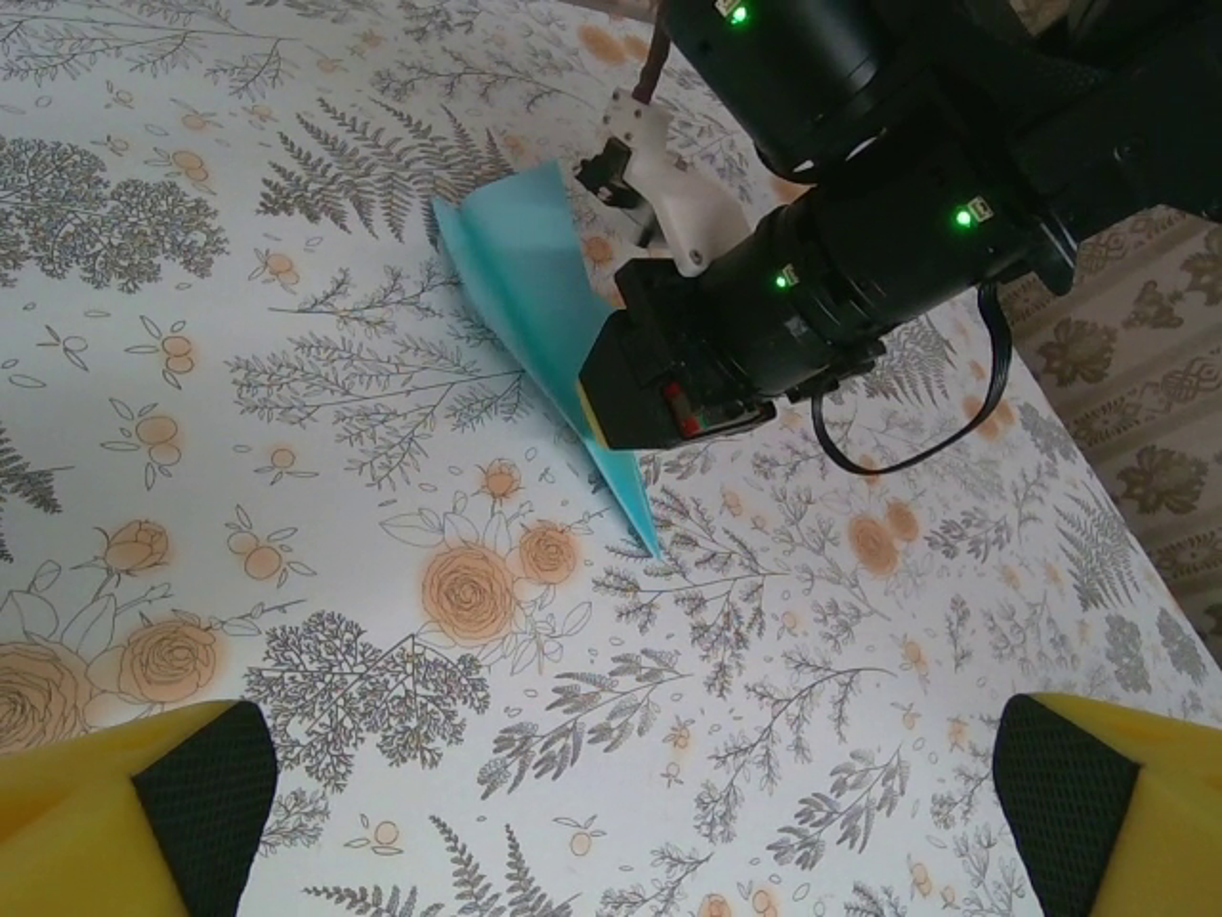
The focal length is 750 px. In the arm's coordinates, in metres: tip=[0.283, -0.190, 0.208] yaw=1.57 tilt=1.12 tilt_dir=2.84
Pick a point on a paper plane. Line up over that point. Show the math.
Paper plane: at (526, 308)
Going straight down, the gripper lands at: (316, 860)
Offset right in the picture ≈ 0.045 m
Offset up in the picture ≈ 0.240 m
Picture right, in the arm's axes = (cos(yaw), sin(yaw)) = (cos(1.57), sin(1.57)) = (0.001, 1.000)
Picture up, in the arm's axes = (-sin(yaw), cos(yaw)) = (-1.000, 0.001)
Move = offset right × picture right + offset up × picture up = 0.045 × (0.001, 1.000) + 0.240 × (-1.000, 0.001) = (-0.240, 0.045) m
Target = tip + move = (0.283, -0.190) + (-0.240, 0.045) = (0.043, -0.145) m
Length of the move = √((-0.240)² + 0.045²) = 0.244 m
Lined up before moving (within 0.02 m)? 0.244 ≥ 0.02, so no
